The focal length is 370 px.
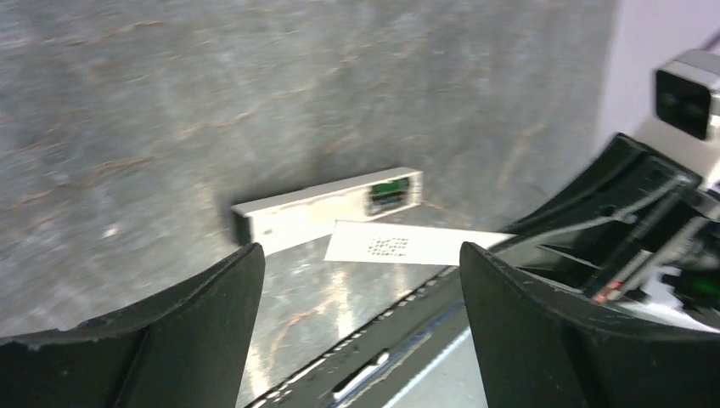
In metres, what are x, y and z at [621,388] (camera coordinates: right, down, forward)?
(0.040, 0.029, 0.057)

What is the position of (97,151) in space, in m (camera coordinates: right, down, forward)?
(-0.123, -0.024, 0.167)

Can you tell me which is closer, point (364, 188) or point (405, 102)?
point (364, 188)

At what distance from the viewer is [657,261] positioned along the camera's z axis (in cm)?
23.1

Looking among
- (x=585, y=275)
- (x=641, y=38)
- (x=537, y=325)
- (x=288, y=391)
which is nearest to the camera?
(x=537, y=325)

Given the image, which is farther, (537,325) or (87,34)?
(87,34)

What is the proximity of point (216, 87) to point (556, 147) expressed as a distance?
0.500m

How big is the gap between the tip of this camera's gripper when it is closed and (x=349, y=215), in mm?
107

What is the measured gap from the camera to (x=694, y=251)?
0.252 meters

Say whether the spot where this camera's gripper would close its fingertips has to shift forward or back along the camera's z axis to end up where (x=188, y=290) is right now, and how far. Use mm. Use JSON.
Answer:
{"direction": "back", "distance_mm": 53}

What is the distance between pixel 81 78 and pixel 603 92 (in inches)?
28.42

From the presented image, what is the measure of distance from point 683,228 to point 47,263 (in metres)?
0.341

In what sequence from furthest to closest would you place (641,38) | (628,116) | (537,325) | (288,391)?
(628,116) → (641,38) → (288,391) → (537,325)

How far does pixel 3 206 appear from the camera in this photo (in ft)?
0.494

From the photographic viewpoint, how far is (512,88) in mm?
407

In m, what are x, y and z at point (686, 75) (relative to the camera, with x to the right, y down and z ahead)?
(0.182, -0.074, 0.207)

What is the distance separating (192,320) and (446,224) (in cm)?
32.4

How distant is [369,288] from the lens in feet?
1.074

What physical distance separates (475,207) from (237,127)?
295mm

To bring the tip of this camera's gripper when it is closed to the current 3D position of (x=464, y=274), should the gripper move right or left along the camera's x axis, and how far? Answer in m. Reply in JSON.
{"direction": "right", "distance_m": 0.040}

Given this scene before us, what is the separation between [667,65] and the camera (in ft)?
0.707

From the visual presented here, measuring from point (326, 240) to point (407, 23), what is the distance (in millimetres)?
174

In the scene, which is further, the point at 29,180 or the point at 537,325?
the point at 29,180

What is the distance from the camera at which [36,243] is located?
16.1cm

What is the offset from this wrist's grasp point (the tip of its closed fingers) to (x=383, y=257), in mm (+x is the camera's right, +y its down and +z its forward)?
(12, 12, 69)

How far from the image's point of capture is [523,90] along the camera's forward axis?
0.426 meters

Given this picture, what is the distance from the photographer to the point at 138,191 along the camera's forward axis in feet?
0.599
